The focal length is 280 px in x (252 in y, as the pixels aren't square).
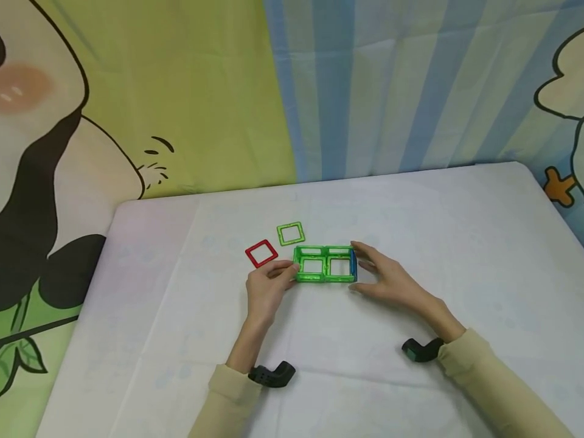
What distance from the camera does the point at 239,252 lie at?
614 mm

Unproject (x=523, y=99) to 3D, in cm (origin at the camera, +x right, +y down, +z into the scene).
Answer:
(45.3, -25.9, 53.7)

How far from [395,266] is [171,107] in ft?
1.606

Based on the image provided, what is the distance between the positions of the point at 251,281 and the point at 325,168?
338 millimetres

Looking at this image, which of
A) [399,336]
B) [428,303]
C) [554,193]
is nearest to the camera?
[428,303]

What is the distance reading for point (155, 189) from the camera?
717 millimetres

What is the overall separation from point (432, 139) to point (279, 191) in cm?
36.8

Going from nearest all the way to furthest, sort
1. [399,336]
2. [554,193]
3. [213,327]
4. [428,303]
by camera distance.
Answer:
1. [428,303]
2. [399,336]
3. [213,327]
4. [554,193]

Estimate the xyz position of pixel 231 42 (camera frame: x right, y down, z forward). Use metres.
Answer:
(-0.083, -0.271, 0.399)

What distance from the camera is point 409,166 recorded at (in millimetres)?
676

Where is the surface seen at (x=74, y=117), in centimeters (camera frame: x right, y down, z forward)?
(-37.8, -19.8, 51.7)

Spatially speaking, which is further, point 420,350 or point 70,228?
point 70,228

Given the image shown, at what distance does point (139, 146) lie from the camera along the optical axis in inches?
22.85

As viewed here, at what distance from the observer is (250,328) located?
0.420 meters

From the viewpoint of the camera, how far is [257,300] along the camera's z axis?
0.444m

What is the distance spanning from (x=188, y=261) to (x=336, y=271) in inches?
12.37

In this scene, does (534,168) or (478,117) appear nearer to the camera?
(478,117)

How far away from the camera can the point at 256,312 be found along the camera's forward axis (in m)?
0.432

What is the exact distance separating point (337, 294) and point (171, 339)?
0.320 meters

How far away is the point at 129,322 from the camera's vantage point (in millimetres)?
562

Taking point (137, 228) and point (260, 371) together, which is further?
point (137, 228)

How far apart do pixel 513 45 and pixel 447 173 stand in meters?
0.299

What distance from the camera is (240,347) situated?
41.3 cm
